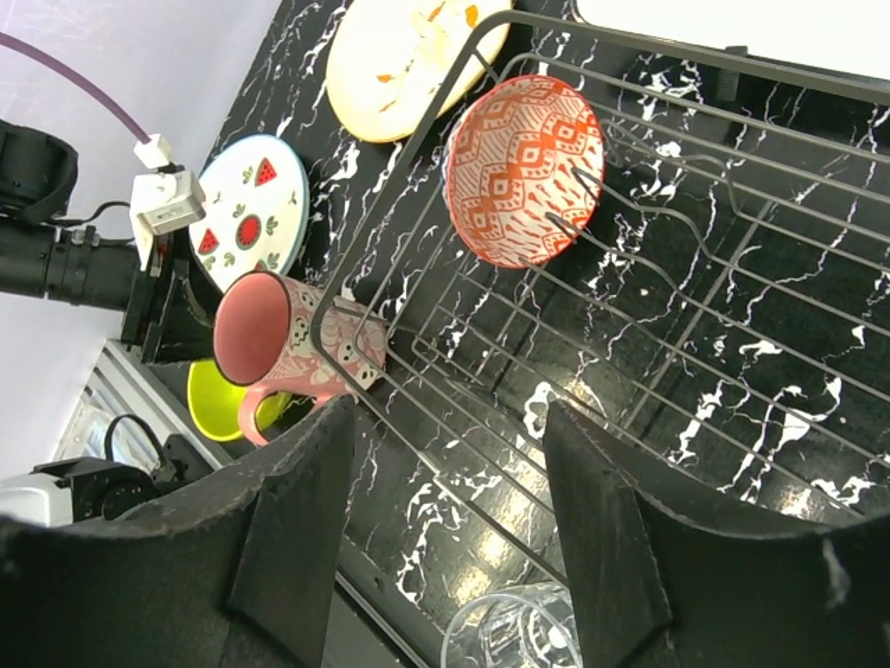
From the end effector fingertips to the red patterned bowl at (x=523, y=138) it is 28.3 centimeters.
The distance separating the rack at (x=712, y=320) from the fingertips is 26.3 centimeters.
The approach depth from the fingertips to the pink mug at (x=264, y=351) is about 17.0 centimeters.
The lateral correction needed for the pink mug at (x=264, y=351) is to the left.
